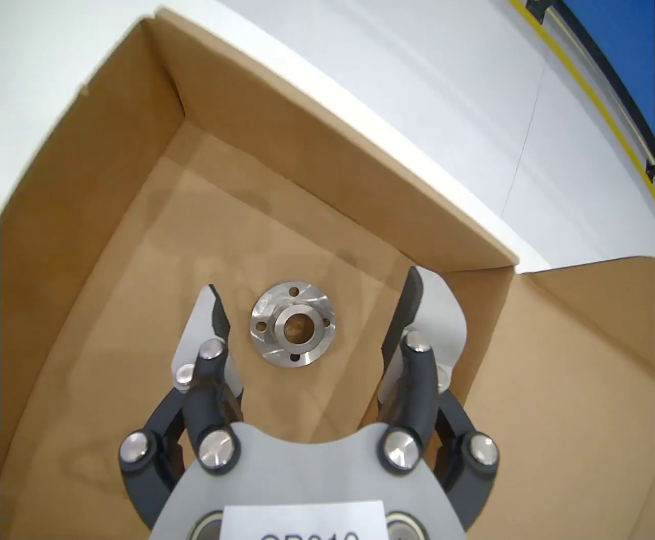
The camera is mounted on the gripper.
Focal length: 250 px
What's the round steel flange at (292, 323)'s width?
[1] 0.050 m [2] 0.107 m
1
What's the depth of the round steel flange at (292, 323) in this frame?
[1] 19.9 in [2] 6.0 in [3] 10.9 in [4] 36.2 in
2
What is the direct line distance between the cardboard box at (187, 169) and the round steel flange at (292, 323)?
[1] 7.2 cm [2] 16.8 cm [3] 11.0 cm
3
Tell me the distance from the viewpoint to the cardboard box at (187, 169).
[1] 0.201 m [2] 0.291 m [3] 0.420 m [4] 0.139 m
4
